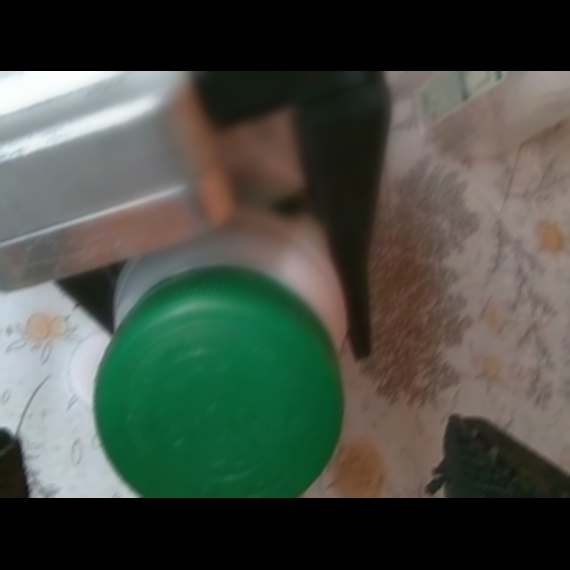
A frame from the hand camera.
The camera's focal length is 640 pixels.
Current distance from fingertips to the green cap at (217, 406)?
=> 8mm
